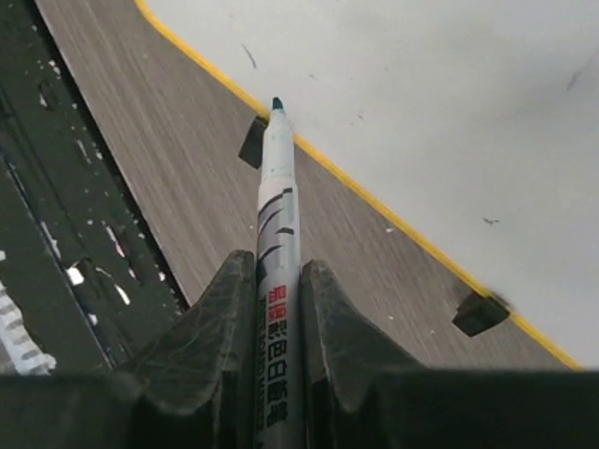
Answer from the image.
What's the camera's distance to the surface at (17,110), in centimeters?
37 cm.
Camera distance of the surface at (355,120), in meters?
0.27 m.
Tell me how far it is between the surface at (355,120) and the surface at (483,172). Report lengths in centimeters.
6 cm.
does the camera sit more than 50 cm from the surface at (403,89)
No.
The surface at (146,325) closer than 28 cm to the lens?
No.
